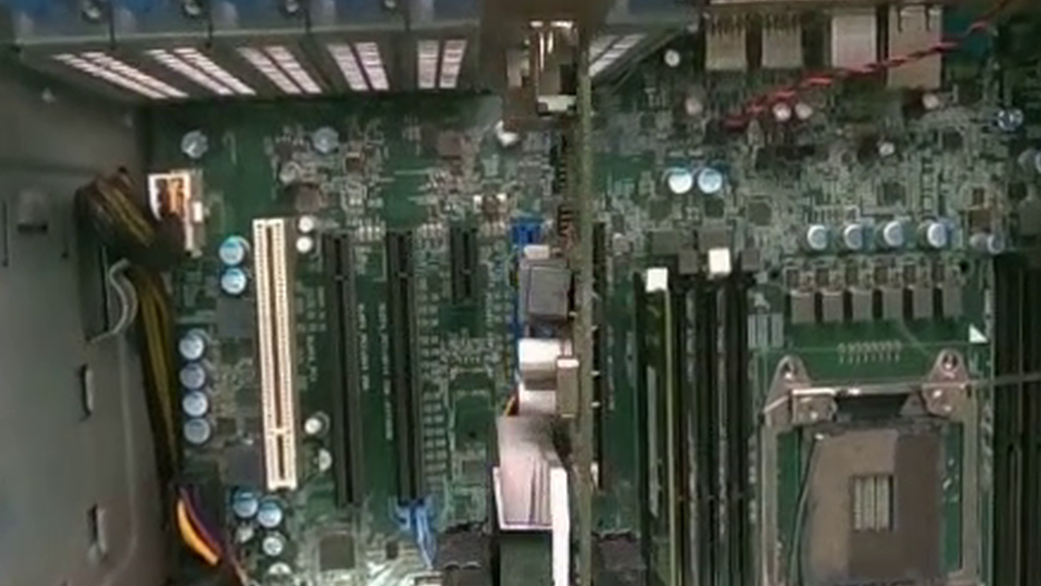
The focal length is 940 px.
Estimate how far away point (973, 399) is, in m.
0.318
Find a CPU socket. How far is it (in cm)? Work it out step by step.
Position in the image: (870, 468)
Opposite edges: (761, 494), (977, 494)
Span in pixels = 977 − 761 = 216 px
True span ≈ 7.7 cm
Distance from the camera = focal length × true span / span in pixels = 940 × 7.7 / 216 = 33.5 cm
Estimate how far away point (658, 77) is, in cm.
30.5
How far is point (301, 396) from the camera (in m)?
0.305
